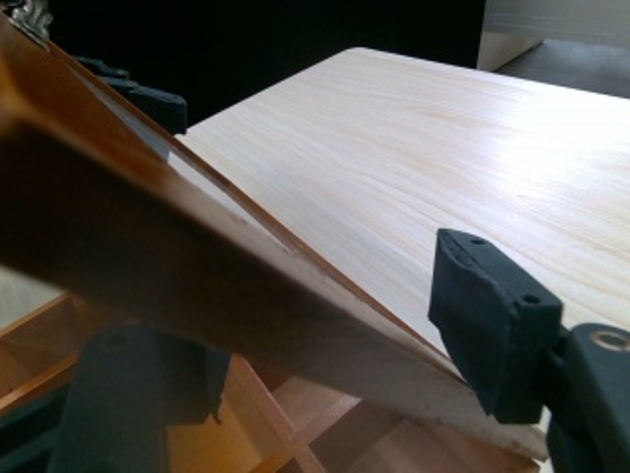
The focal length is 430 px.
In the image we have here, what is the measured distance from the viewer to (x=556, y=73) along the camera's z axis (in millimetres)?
1865

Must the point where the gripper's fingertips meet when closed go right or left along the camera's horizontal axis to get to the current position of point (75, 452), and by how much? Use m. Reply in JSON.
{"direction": "left", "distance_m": 0.032}

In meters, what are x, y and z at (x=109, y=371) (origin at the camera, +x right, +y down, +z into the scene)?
(-0.029, 0.019, 0.060)

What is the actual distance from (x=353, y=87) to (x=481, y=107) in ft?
0.59

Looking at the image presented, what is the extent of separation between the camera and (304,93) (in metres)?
0.60

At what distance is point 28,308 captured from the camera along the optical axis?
1.229 feet

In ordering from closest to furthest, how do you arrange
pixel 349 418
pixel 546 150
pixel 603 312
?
pixel 349 418 → pixel 603 312 → pixel 546 150

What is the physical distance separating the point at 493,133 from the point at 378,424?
0.32 m

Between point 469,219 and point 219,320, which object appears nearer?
point 219,320

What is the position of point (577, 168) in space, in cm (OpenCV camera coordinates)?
(21.6, -5.6, 35.8)

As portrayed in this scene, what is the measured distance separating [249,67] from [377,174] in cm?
79.5

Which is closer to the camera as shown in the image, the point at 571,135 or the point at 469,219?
the point at 469,219

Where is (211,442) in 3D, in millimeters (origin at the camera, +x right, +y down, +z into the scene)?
(-60, 120, 246)

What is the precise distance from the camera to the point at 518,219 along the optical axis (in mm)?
328

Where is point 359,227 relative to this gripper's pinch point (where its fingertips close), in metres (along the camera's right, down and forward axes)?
(0.032, -0.014, 0.248)

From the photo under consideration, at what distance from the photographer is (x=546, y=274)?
285 mm

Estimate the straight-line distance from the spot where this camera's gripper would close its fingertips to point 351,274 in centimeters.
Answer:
21.3

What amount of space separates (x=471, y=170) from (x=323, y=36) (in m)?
0.86

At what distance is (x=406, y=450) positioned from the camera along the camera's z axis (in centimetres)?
22.0

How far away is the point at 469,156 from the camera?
403mm

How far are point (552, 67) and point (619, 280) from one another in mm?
2003

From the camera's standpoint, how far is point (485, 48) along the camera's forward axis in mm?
1879

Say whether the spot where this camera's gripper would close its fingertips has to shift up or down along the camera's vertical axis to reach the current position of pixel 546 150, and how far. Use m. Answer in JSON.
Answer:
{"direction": "up", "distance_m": 0.082}

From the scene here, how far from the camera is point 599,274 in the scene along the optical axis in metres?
0.28

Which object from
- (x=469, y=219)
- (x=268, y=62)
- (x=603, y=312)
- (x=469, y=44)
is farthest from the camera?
(x=469, y=44)

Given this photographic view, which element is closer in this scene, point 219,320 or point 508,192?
point 219,320

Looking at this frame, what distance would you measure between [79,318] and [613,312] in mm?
338
